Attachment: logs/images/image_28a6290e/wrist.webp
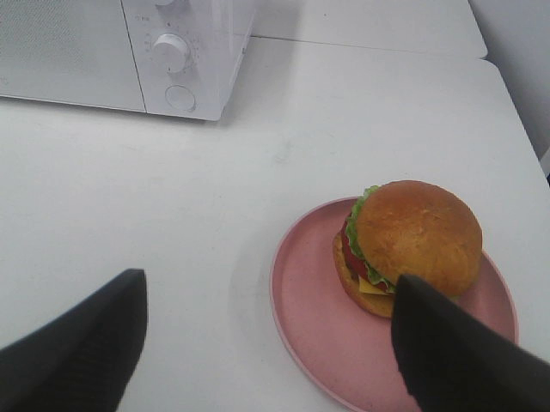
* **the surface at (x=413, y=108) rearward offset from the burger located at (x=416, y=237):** 26 centimetres.
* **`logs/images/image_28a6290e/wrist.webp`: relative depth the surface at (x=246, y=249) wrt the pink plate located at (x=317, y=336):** 6 centimetres.
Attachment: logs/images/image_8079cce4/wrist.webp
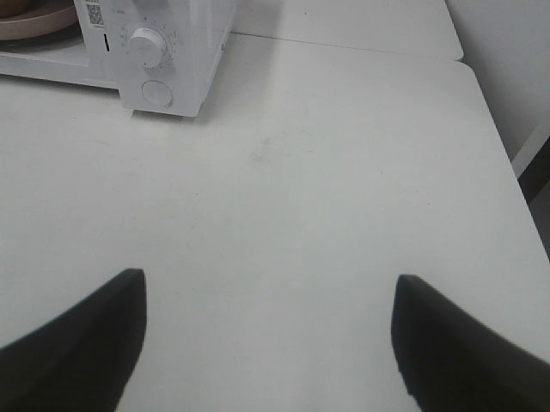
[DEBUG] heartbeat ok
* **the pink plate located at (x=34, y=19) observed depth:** 51 centimetres.
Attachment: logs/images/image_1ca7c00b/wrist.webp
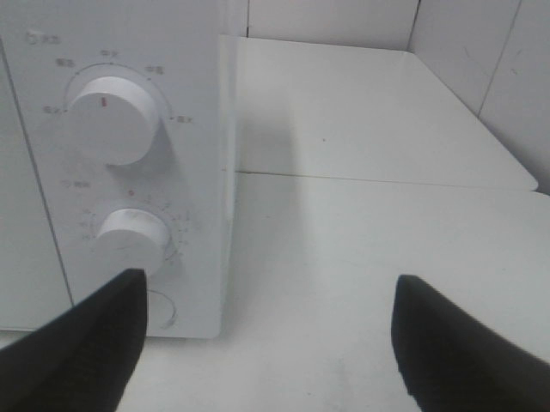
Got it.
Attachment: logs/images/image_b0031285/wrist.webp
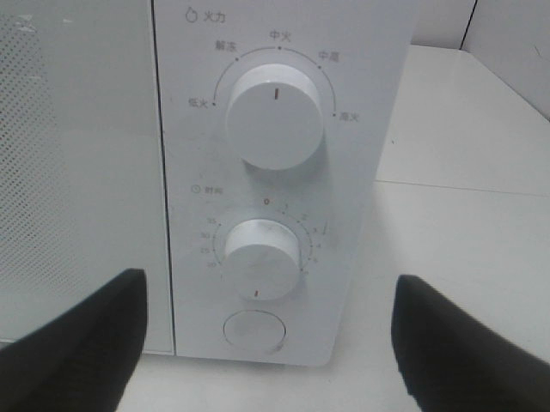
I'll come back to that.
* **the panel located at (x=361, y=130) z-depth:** 18 centimetres.
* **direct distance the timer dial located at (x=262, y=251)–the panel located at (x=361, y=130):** 7 centimetres.
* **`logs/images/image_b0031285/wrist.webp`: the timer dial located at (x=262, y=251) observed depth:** 19 centimetres.
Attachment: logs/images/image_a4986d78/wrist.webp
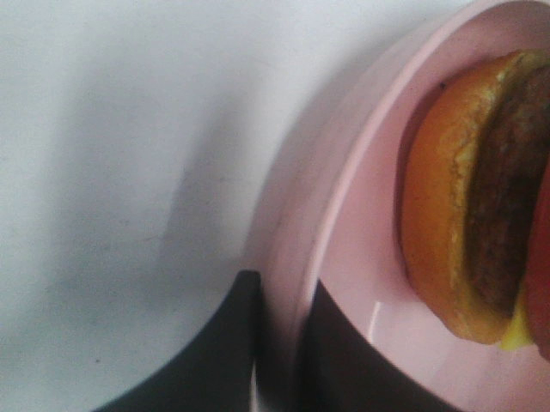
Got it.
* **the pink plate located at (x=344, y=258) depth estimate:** 13 centimetres.
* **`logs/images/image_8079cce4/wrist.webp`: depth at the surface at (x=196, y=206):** 44 centimetres.
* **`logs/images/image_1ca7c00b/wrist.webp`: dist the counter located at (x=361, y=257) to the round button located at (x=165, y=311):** 19 centimetres.
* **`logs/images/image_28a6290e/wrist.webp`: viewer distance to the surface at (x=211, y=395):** 32 centimetres.
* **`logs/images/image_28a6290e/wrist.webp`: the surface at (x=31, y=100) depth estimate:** 56 centimetres.
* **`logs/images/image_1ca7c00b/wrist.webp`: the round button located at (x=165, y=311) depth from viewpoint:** 28 centimetres.
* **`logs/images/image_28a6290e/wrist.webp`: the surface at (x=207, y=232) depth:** 43 centimetres.
